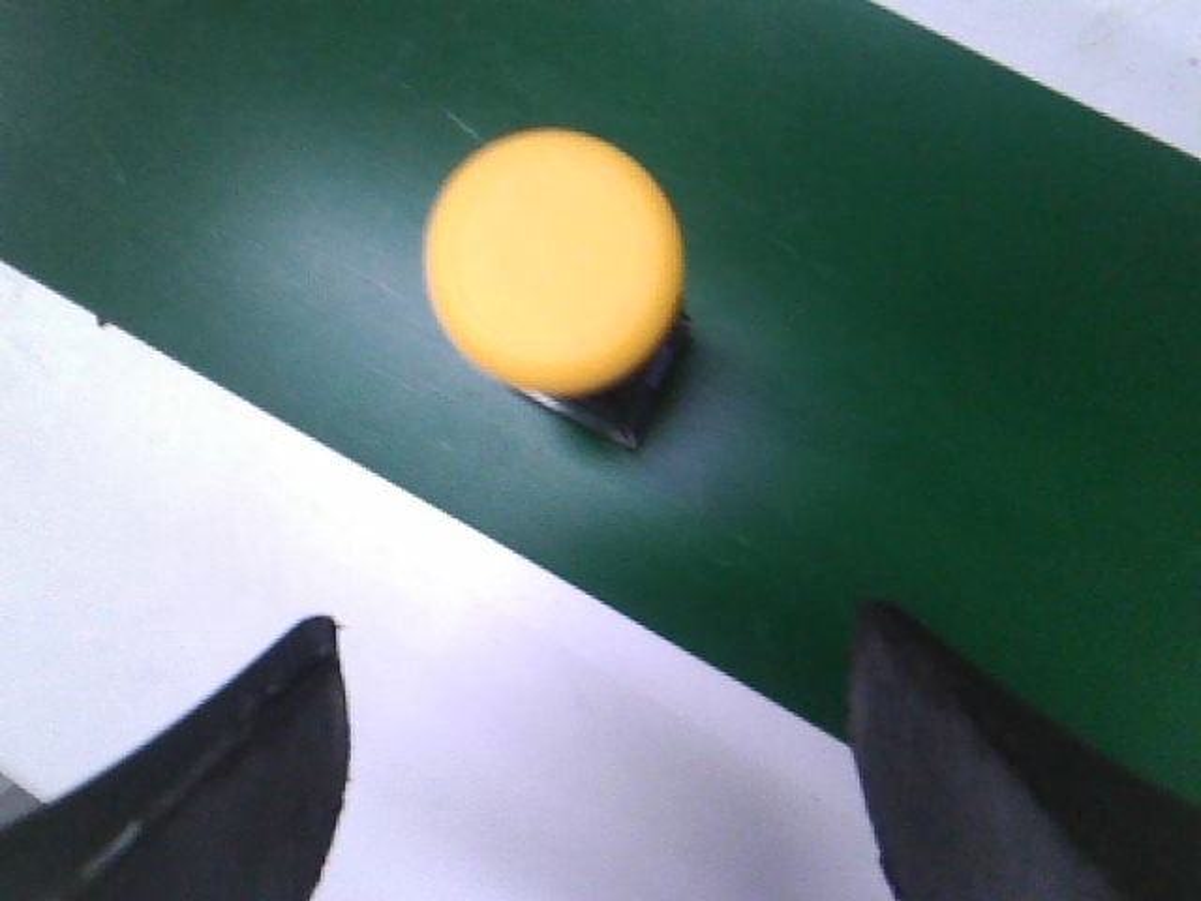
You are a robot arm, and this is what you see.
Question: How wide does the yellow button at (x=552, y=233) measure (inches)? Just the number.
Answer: 1.3

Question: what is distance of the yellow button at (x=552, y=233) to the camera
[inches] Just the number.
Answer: 4.4

